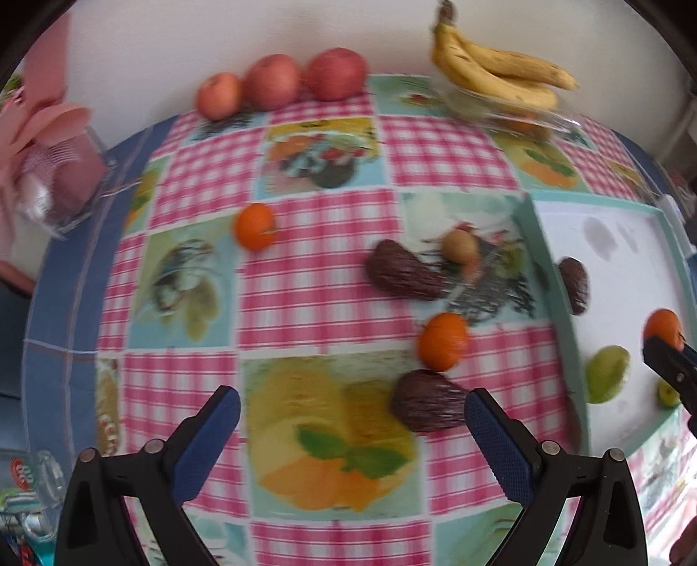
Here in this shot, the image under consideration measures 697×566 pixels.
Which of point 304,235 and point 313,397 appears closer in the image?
point 313,397

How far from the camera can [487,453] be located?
0.075 m

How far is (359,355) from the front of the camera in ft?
0.557

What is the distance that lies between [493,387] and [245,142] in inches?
12.54

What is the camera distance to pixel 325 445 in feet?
0.486

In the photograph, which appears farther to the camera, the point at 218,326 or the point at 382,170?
the point at 382,170

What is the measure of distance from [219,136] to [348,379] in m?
0.300

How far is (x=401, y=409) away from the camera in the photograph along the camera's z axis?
0.431 ft

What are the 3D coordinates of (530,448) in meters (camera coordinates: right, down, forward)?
(0.055, 0.048, 0.057)

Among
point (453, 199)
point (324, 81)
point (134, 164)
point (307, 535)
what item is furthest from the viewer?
point (134, 164)

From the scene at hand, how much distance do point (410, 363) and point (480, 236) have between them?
11.5 cm

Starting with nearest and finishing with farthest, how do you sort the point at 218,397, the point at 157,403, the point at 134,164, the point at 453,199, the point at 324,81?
the point at 218,397, the point at 157,403, the point at 453,199, the point at 324,81, the point at 134,164

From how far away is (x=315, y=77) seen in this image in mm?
251

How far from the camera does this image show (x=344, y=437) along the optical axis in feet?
0.492

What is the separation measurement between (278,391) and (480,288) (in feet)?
0.516

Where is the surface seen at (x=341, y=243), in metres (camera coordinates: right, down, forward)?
(-0.005, -0.029, 0.202)

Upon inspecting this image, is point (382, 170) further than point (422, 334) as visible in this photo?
Yes

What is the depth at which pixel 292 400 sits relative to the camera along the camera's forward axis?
160 millimetres

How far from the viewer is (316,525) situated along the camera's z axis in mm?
125

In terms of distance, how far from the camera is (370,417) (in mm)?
154

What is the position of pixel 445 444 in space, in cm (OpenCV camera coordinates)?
(6.1, 10.0, 14.4)

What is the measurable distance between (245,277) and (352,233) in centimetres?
8.7

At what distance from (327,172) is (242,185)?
0.078 m
